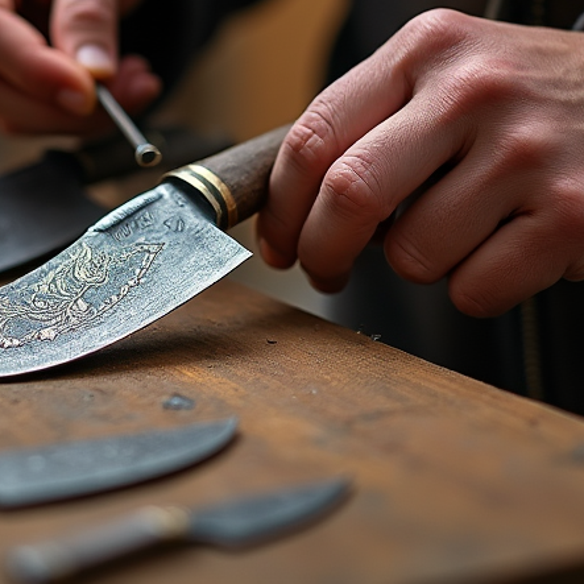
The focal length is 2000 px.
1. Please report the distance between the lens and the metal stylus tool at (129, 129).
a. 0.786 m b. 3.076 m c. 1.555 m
a
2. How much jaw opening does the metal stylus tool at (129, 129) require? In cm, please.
0.6 cm
